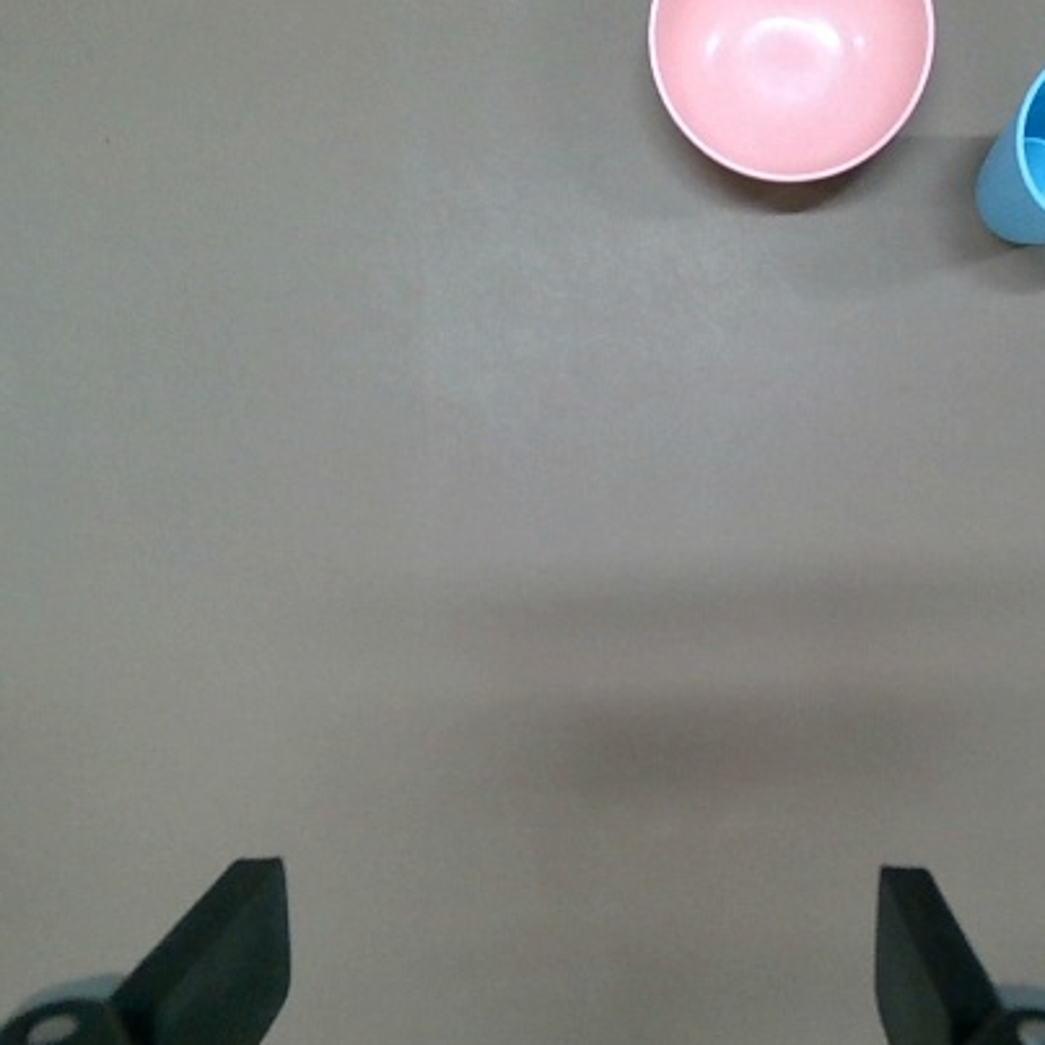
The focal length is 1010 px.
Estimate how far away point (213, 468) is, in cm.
55.6
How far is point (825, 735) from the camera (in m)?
0.57
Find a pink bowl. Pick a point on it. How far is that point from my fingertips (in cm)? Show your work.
Where the fingertips would meet: at (591, 888), depth: about 16.4 cm
Pink bowl: at (792, 11), depth: about 50.9 cm
Forward = object depth - fingertip depth = 50.9 - 16.4 = 34.5 cm
Right of the fingertips: about 7.9 cm
Down from the fingertips: about -32.0 cm
Straight-line distance = sqrt(forward^2 + right^2 + down^2) = sqrt(34.5^2 + 7.9^2 + (-32.0)^2) = 47.7 cm
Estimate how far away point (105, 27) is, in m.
0.53
